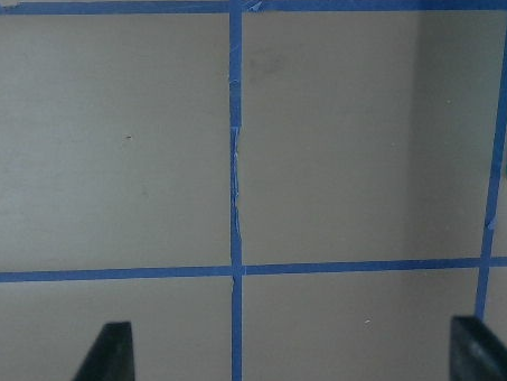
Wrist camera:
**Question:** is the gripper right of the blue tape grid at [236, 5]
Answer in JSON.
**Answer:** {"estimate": true}

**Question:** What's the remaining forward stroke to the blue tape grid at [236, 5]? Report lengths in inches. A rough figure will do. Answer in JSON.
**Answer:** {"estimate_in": 11}

